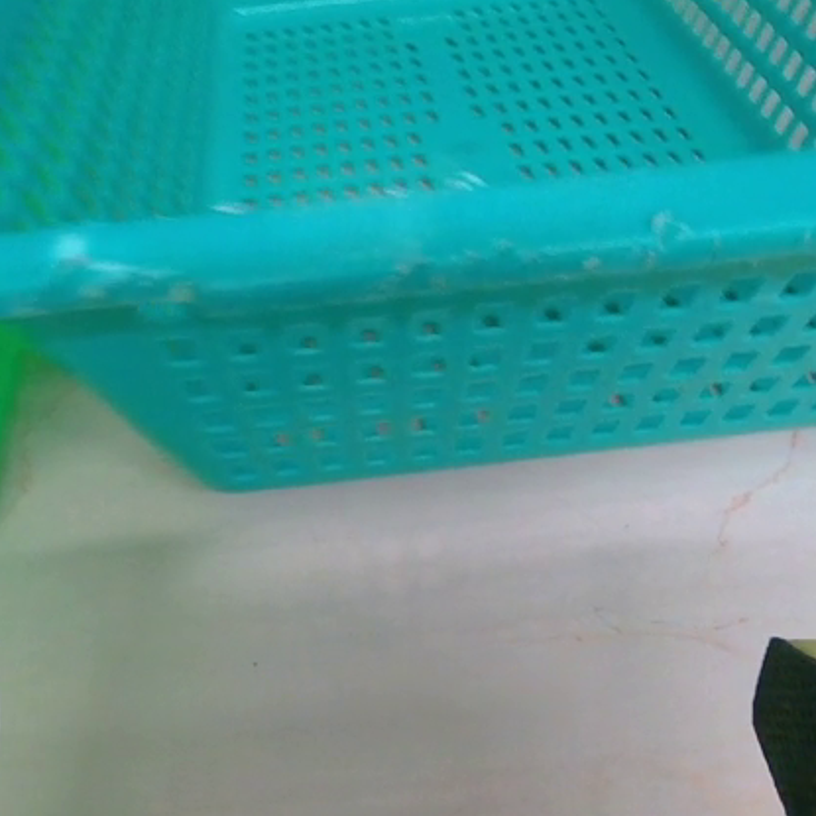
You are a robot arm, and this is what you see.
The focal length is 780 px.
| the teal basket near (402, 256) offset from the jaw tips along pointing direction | 2 cm |
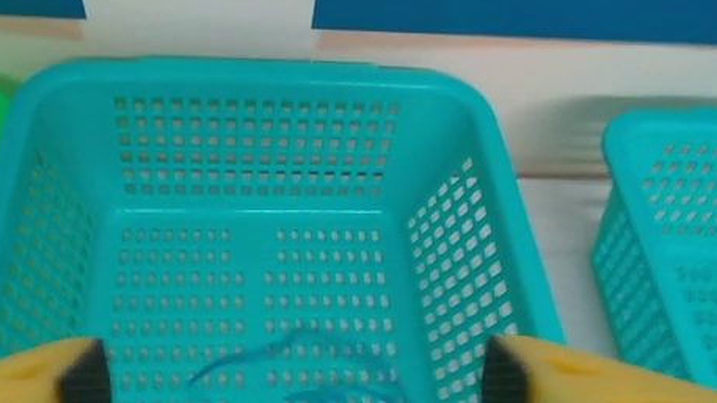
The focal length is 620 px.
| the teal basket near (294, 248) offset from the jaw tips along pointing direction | 26 cm |
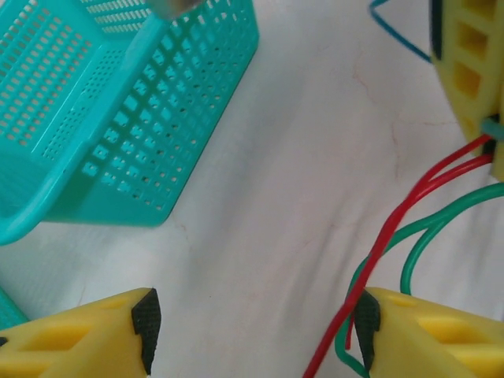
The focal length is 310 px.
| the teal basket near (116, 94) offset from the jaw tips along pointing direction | 8 cm |
